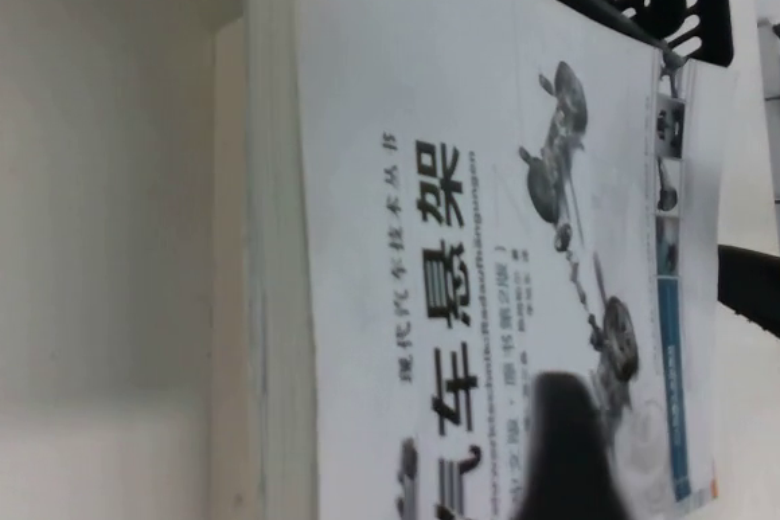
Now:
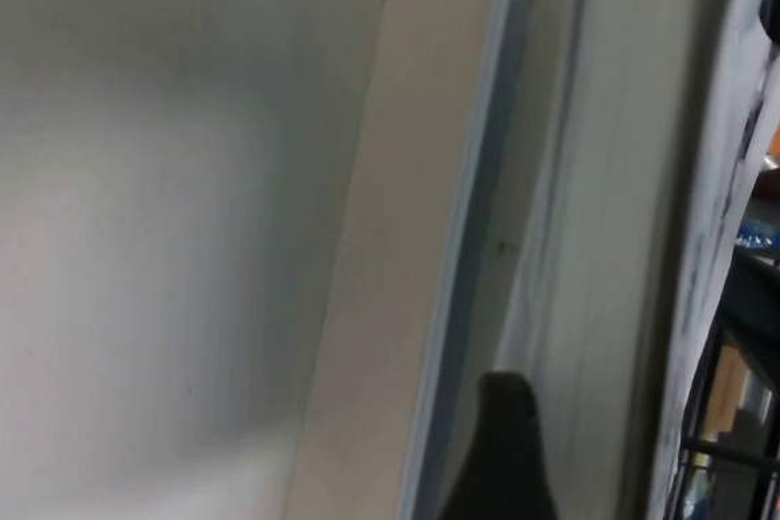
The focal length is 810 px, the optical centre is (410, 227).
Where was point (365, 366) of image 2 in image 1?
[236, 339]
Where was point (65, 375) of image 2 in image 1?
out of view
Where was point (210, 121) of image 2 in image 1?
[34, 148]
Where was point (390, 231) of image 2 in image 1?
[239, 226]
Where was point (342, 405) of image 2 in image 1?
[227, 377]
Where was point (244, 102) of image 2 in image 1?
[70, 136]
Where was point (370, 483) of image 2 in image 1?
[248, 433]
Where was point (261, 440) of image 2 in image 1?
[152, 408]
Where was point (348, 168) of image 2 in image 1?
[209, 189]
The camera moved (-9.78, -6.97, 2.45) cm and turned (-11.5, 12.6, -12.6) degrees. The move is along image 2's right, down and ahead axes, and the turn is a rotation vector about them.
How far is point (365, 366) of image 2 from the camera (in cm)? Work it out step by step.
Match in image 1: (236, 339)
Lens distortion: small
Without the rotation = (236, 339) rotated by (11.5, -12.6, 12.6) degrees = (35, 114)
Disparity in x = 35 - 365 = -330 px
Pixels from centre = 35 - 410 = -375 px
Depth = (focal length * move right - pixels from centre * move ahead) / disparity = (810 * (-9.78) - (-375) * 2.45) / (-330) = (-7921.8 - (-918.75)) / (-330) = -7003.05 / (-330) = 21.2 cm
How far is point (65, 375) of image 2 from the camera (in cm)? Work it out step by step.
Match in image 1: out of view, so can't triangulate
Depth by eye: about 14.0 cm
